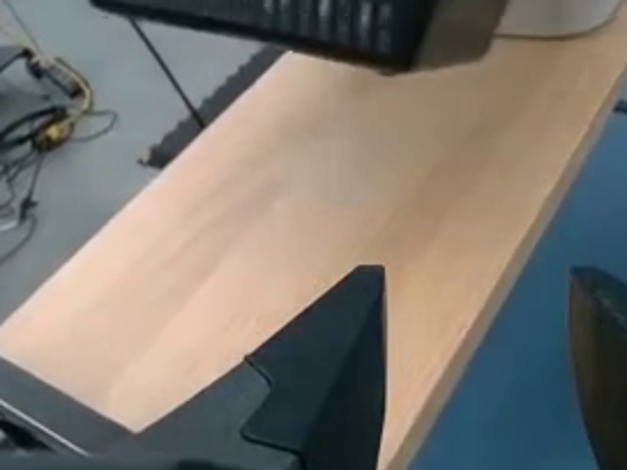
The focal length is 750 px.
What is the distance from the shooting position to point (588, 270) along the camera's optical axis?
0.11 m

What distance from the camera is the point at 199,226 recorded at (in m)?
0.34

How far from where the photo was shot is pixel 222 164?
371 mm

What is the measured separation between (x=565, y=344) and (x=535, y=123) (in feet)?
0.49

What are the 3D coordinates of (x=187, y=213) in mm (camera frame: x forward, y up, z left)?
(352, 11, 56)

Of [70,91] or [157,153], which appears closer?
[157,153]

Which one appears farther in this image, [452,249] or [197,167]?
[197,167]

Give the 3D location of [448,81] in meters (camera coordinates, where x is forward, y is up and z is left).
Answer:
(0.355, 0.075, -0.066)

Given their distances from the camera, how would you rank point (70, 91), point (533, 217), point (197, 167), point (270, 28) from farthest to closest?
1. point (70, 91)
2. point (197, 167)
3. point (533, 217)
4. point (270, 28)

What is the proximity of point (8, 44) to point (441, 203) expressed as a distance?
11.955 ft

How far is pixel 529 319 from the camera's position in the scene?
1.395 ft

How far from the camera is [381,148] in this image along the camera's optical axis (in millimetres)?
335

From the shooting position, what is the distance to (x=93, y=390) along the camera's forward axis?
29.3 centimetres

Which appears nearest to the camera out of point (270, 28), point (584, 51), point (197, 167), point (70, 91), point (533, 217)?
point (270, 28)

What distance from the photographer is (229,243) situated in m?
0.33

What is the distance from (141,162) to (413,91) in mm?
2400

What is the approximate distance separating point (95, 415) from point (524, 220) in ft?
0.52

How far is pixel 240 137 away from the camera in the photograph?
15.11 inches

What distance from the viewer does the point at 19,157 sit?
3.01 meters

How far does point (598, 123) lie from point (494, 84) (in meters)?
0.06

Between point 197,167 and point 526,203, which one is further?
point 197,167

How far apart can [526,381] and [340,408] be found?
1.129 feet

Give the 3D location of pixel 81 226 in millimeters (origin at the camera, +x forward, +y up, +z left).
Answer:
(2491, 31, 726)
